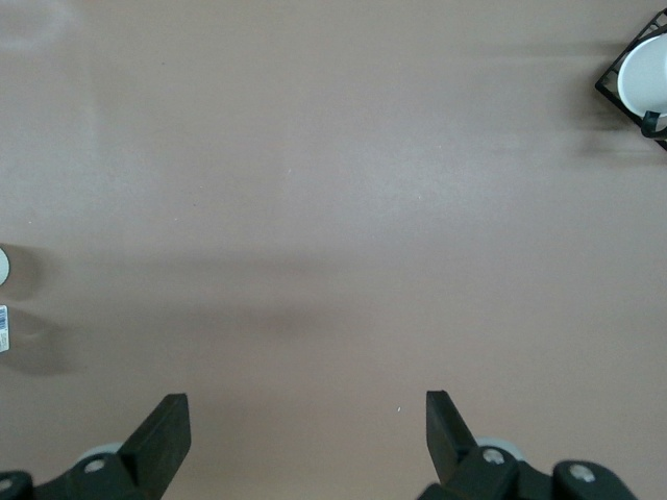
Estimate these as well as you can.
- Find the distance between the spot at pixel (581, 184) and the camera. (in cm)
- It's 57.6 cm away.
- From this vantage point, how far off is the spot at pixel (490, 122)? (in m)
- Its depth is about 0.572 m.
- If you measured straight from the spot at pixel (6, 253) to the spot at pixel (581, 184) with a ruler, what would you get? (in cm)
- approx 86.9 cm
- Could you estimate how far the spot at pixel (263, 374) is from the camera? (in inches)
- Somewhere near 24.6 in.
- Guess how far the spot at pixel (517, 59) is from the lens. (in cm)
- Depth: 56.1 cm.
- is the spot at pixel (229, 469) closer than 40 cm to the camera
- no
